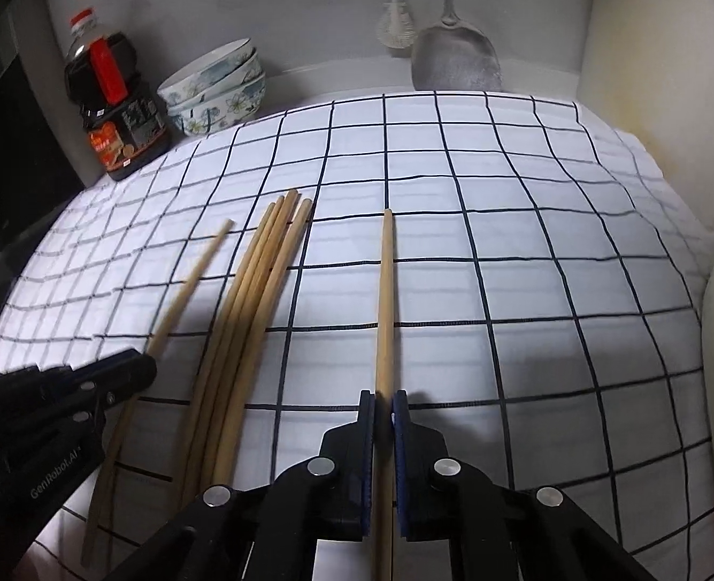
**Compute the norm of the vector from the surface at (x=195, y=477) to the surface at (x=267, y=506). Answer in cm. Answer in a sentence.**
The real-world distance between the surface at (x=195, y=477) and the surface at (x=267, y=506) is approximately 8.4 cm.

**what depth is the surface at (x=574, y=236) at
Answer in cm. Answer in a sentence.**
In camera coordinates, the surface at (x=574, y=236) has a depth of 16.7 cm.

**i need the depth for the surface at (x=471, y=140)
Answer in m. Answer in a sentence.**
Measured from the camera, the surface at (x=471, y=140) is 0.241 m away.

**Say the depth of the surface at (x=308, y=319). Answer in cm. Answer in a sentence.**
The depth of the surface at (x=308, y=319) is 15.9 cm.

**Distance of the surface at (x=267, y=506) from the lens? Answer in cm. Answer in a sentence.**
In camera coordinates, the surface at (x=267, y=506) has a depth of 5.9 cm.

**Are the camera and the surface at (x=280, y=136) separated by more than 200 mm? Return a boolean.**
true

